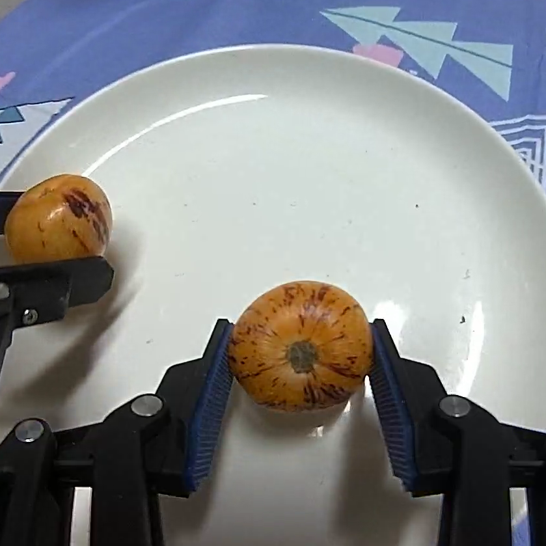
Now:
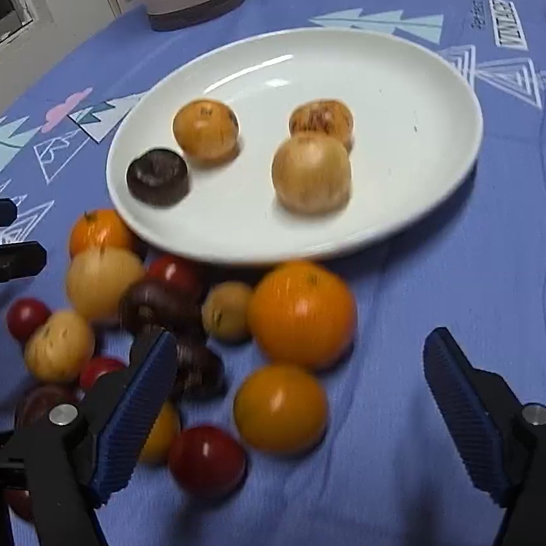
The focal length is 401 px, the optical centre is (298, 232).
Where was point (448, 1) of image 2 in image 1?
[516, 23]
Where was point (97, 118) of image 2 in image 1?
[0, 135]
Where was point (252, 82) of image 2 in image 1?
[205, 133]
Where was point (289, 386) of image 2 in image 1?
out of view
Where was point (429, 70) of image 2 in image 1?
[510, 195]
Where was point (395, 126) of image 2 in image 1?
[431, 303]
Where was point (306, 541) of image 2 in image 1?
out of view
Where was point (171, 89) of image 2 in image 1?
[74, 135]
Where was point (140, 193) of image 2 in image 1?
out of view
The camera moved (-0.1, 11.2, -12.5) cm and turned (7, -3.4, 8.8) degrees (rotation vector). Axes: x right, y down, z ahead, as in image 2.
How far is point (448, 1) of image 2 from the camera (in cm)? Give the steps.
Same point in image 1: (516, 23)
Lens distortion: too large to triangulate
Depth: about 44.0 cm
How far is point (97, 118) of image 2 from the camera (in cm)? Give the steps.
Same point in image 1: (0, 135)
Lens distortion: too large to triangulate
Depth: about 37.6 cm
